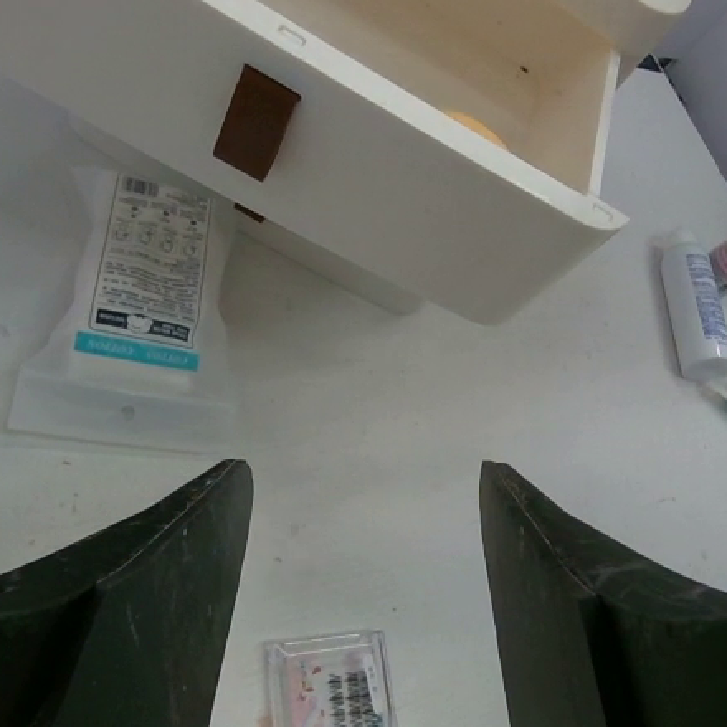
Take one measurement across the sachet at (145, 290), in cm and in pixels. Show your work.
Actual span ≈ 15.2 cm
Endpoints: (116, 444), (165, 186)
Span in the image = sqrt((165 - 116)^2 + (444 - 186)^2) = 263 px
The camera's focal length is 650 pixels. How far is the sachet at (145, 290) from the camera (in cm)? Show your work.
Depth = focal length * actual span / span in the image = 650 * 15.2 / 263 = 37.6 cm
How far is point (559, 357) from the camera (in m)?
0.524
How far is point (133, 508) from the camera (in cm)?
33.9
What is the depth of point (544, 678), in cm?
8.8
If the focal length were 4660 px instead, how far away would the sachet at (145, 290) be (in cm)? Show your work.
Depth = focal length * actual span / span in the image = 4660 * 15.2 / 263 = 269.3 cm
